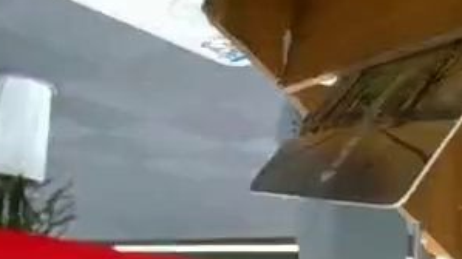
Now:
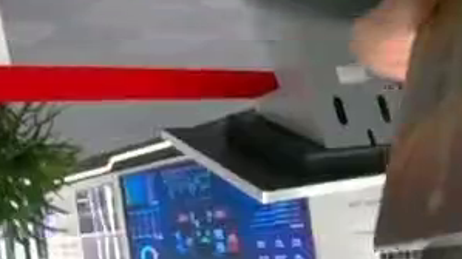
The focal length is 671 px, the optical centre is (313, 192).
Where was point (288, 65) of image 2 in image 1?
out of view
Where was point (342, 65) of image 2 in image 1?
out of view
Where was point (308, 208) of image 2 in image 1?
out of view
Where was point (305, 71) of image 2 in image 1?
out of view
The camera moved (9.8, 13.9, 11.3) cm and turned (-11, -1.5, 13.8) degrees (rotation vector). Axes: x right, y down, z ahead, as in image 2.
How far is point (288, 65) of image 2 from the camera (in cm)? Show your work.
In image 1: out of view, so can't triangulate
Estimated depth ≈ 114.0 cm
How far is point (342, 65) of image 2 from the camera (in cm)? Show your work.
In image 1: out of view, so can't triangulate
Estimated depth ≈ 114.1 cm
